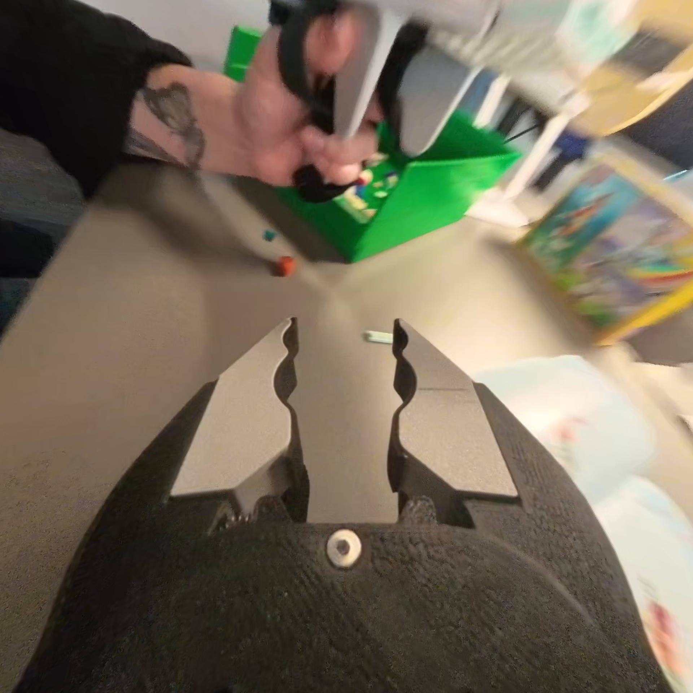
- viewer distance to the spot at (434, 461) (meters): 0.069
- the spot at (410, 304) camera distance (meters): 0.283
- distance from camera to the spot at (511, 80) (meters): 0.435
